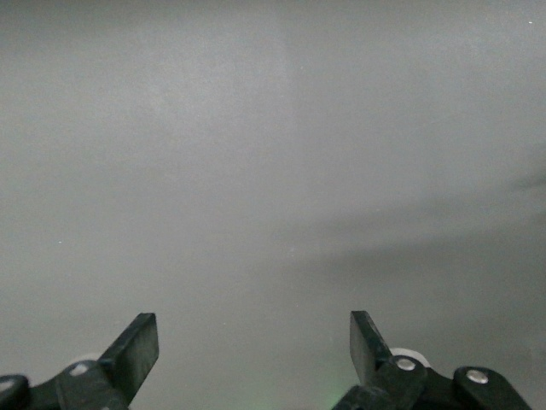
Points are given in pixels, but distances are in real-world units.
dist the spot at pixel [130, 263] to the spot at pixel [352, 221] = 391 mm.
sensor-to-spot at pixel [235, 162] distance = 541 mm.
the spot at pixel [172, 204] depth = 555 mm.
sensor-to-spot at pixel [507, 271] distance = 571 mm.
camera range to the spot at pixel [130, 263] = 577 mm.
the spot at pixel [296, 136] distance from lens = 531 mm.
